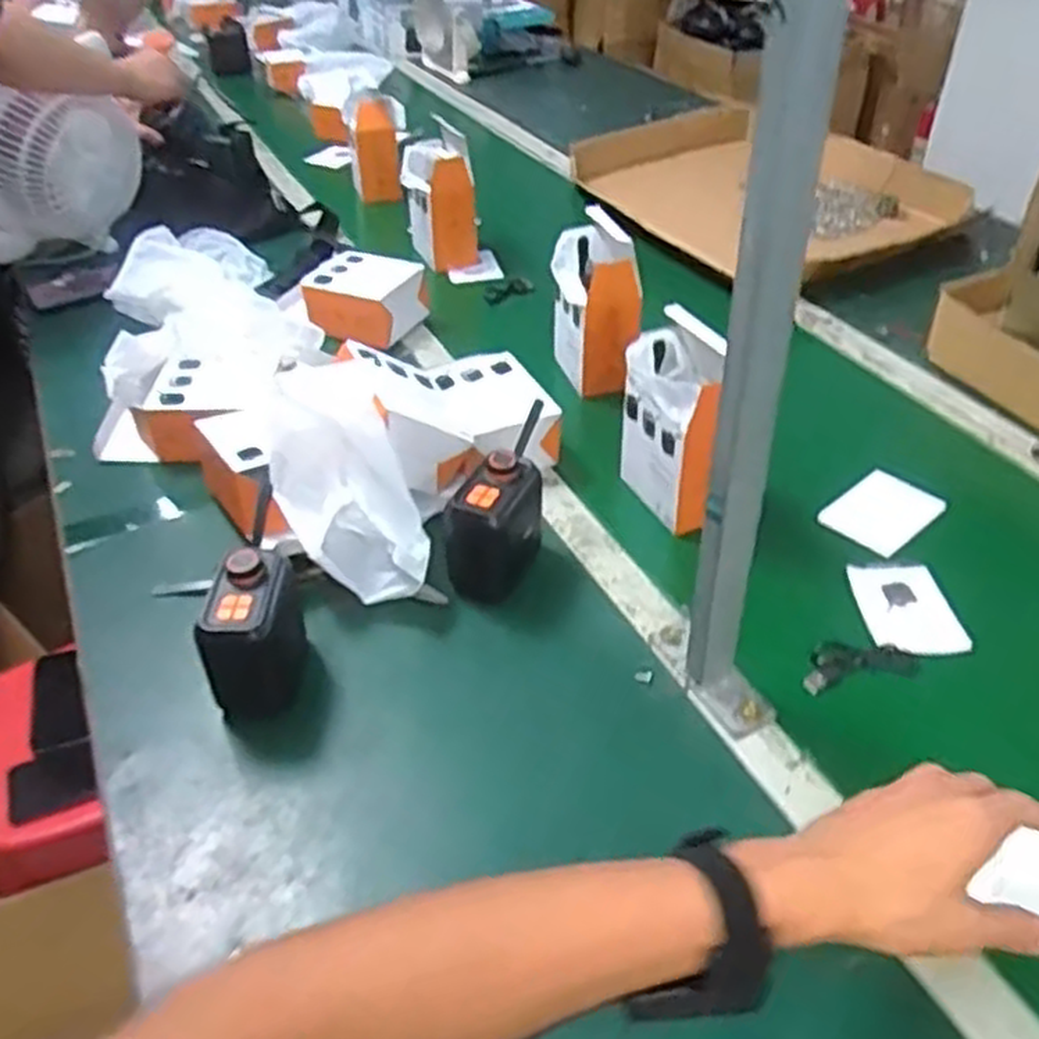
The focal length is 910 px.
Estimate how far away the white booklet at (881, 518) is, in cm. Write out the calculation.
Edges: (816, 518), (946, 504)
Actual size ≈ 11.9 cm
Size in pixels = √((946 − 816)² + (518 − 504)²) = 131 px
Depth = focal length × actual size / size in pixels = 910 × 11.9 / 131 = 82.7 cm
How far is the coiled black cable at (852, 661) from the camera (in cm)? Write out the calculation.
Edges: (802, 684), (919, 659)
Actual size ≈ 9.0 cm
Size in pixels = √((919 − 802)² + (684 − 659)²) = 120 px
Depth = focal length × actual size / size in pixels = 910 × 9.0 / 120 = 68.2 cm
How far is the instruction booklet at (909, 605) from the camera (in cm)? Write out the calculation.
Edges: (846, 568), (971, 651)
Actual size ≈ 12.2 cm
Size in pixels = √((971 − 846)² + (651 − 568)²) = 150 px
Depth = focal length × actual size / size in pixels = 910 × 12.2 / 150 = 74.0 cm
